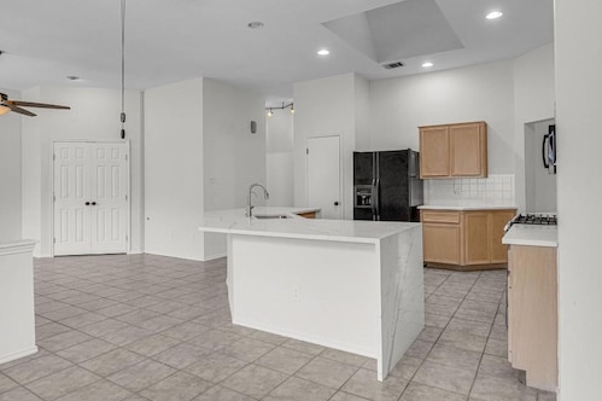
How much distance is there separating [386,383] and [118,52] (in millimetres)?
4953

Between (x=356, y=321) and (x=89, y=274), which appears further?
(x=89, y=274)

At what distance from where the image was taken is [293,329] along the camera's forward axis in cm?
333

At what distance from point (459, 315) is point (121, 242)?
19.4 ft

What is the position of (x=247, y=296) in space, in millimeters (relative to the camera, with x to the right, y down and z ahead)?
(-473, 846, 3584)

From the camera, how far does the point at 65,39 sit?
4588mm

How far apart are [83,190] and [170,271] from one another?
2.64 metres

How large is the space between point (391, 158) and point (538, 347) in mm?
3691

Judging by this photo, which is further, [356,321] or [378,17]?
[378,17]

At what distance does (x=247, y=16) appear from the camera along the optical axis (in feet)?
13.2

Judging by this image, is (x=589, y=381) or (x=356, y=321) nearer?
(x=589, y=381)

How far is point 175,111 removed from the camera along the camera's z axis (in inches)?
270

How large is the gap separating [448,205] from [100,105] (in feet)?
20.4

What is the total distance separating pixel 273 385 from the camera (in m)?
2.58

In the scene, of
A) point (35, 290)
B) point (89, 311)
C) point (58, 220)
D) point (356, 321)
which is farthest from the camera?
point (58, 220)

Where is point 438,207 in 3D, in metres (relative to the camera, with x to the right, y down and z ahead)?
(2.00, 0.09, 5.90)

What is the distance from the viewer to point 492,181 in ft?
19.7

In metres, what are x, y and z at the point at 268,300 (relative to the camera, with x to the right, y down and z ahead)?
(-0.28, 0.85, 3.46)

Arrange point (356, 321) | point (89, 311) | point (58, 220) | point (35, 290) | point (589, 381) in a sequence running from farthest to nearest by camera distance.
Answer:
point (58, 220) → point (35, 290) → point (89, 311) → point (356, 321) → point (589, 381)

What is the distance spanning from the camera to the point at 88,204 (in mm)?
7124

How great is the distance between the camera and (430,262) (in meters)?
5.88

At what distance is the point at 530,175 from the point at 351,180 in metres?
2.56

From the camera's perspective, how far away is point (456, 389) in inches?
100
